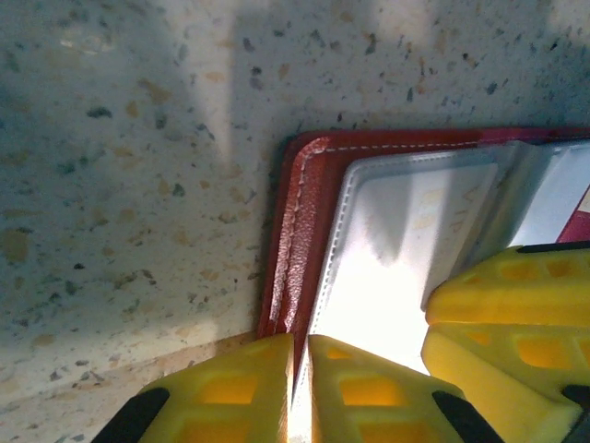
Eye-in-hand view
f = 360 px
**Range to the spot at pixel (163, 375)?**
8.2 cm or so.

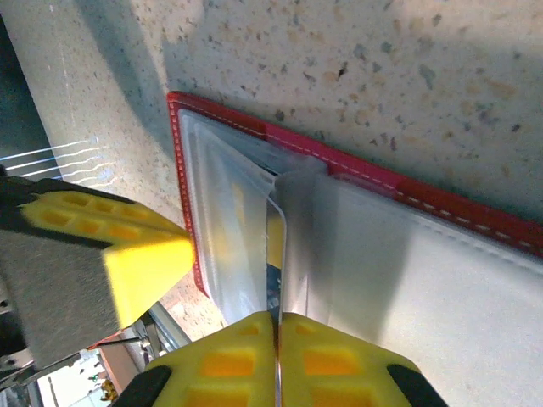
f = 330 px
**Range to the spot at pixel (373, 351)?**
6.7 cm or so.

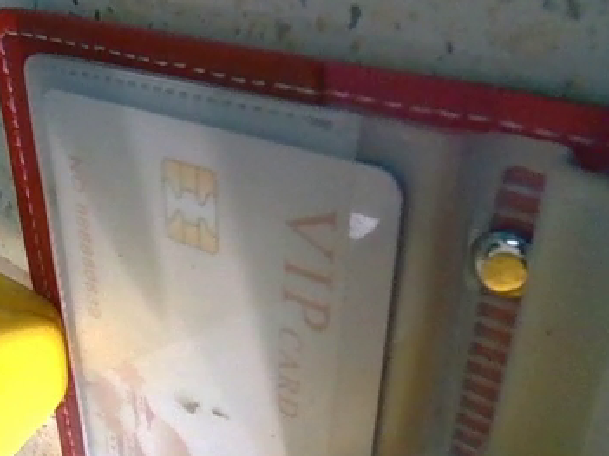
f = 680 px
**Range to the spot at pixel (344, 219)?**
7.7 cm or so.

